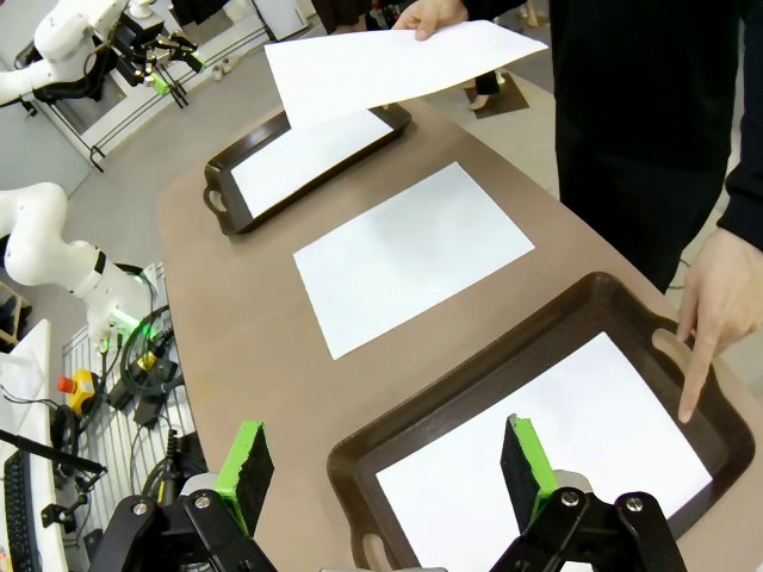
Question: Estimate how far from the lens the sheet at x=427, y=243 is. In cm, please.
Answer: 59 cm or so.

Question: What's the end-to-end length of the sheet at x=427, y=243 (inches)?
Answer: It's 12 in long.

